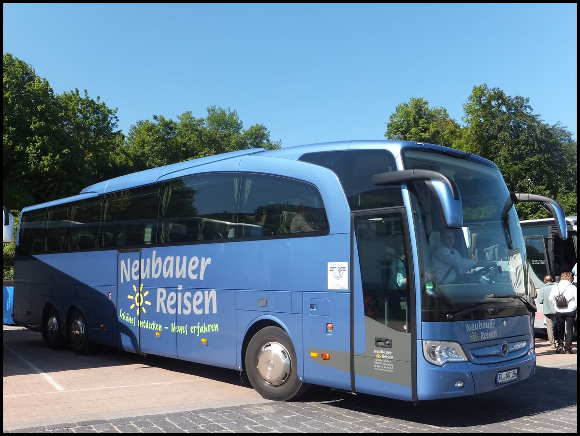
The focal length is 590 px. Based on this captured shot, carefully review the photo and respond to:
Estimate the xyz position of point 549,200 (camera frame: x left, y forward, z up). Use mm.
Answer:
(-3705, 8414, 256)

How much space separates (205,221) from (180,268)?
1123mm

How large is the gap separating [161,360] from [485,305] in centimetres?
846

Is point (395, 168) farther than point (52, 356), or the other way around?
point (52, 356)

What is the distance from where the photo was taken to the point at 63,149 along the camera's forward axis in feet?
135

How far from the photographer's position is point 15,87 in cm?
4028

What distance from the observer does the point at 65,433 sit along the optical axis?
654 centimetres

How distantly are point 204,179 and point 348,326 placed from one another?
4122 mm

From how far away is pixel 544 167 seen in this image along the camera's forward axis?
41.6 meters

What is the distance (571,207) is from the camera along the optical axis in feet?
140

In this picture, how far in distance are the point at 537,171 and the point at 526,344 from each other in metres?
36.9

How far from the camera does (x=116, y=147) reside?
176ft

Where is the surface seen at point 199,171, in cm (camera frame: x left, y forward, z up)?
(160, 1045, 82)

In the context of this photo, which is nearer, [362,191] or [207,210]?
[362,191]

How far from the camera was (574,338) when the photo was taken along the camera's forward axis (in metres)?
17.0

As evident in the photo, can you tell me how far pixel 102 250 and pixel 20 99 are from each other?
32.0 metres

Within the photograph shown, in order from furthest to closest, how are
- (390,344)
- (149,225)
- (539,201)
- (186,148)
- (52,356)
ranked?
1. (186,148)
2. (52,356)
3. (149,225)
4. (539,201)
5. (390,344)

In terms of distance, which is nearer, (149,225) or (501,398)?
(501,398)

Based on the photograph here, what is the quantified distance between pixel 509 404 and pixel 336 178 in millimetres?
4021

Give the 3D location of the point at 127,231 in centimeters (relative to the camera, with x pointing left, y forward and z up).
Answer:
(337, 1221, -28)

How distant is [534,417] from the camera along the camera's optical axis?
7.45m

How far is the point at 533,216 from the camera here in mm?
41594

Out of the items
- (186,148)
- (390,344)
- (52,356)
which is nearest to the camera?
(390,344)
